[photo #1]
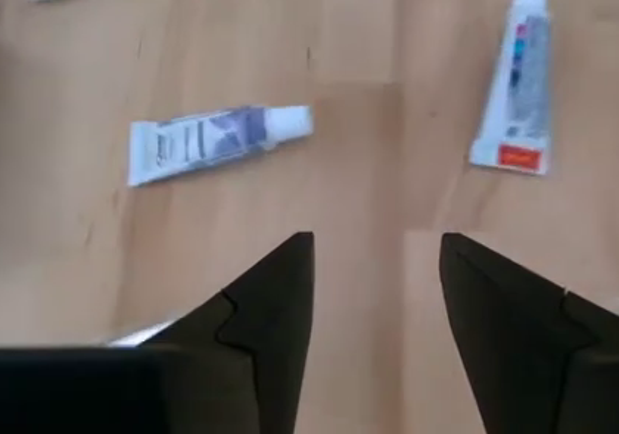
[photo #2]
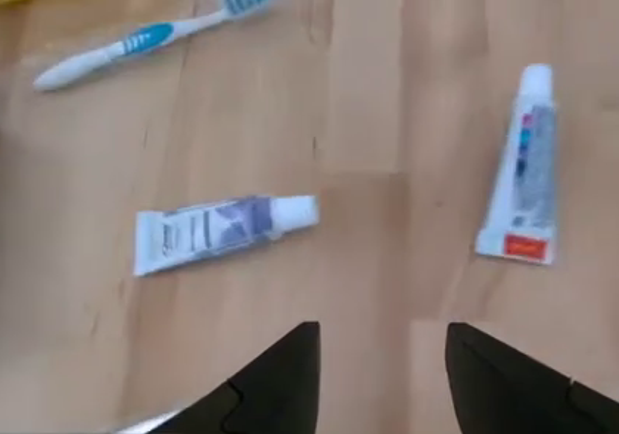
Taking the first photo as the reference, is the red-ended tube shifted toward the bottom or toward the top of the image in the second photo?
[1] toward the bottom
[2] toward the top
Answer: [1]
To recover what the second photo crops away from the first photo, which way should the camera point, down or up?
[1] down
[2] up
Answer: [1]
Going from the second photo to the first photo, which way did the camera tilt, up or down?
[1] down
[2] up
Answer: [1]
